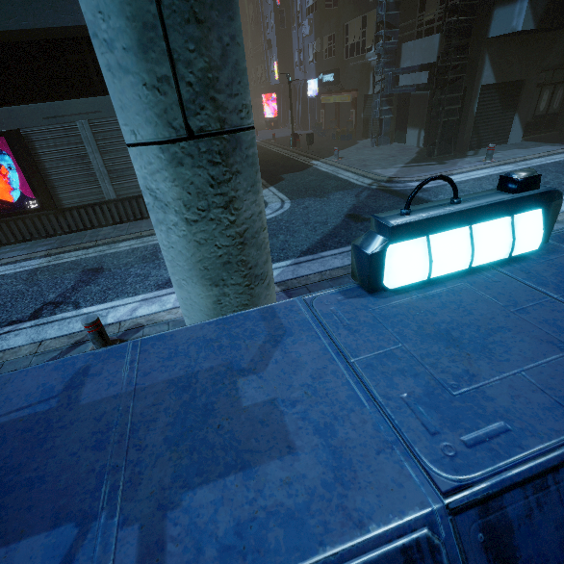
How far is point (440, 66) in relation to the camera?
41.4 ft

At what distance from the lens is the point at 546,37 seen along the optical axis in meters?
12.6

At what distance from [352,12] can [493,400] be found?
24558 mm

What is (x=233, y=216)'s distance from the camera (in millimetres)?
1983

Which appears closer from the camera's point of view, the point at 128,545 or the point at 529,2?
the point at 128,545

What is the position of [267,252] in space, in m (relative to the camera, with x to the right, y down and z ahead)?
(-0.11, -0.22, 2.32)

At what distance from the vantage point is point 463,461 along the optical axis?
0.98 metres

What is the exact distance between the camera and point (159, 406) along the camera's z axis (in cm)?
127

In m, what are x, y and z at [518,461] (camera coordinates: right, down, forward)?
(0.74, 0.56, 0.97)

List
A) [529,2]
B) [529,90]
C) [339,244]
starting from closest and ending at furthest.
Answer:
[339,244] < [529,2] < [529,90]

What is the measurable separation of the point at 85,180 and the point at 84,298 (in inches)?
193

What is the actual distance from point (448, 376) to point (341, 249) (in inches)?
228

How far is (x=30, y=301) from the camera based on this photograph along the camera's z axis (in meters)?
6.25

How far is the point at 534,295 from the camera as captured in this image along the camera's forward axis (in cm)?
167

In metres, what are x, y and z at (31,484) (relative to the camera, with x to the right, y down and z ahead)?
(-0.87, 0.70, 1.04)

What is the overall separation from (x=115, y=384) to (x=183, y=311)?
38.7 inches

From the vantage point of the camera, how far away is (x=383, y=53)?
15.3 meters

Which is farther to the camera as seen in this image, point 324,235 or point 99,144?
point 99,144

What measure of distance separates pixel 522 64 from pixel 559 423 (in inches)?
686

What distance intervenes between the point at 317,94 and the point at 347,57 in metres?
5.24

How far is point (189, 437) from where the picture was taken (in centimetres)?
114

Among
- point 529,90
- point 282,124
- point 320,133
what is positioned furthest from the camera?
point 282,124

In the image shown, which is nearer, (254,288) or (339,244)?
(254,288)
